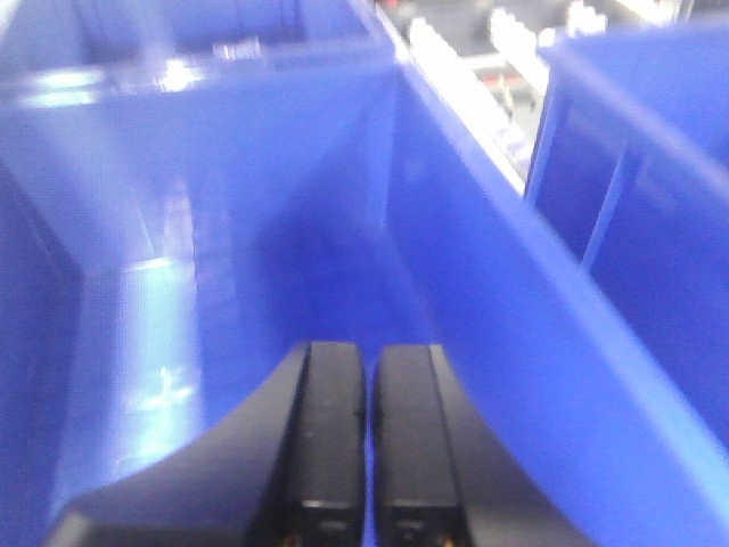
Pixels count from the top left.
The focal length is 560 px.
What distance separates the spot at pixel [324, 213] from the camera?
Approximately 0.525 meters

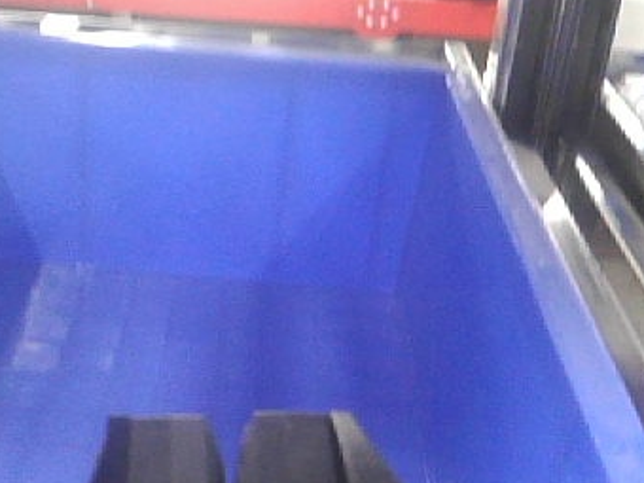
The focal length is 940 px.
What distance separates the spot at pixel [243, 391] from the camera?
Approximately 0.563 meters

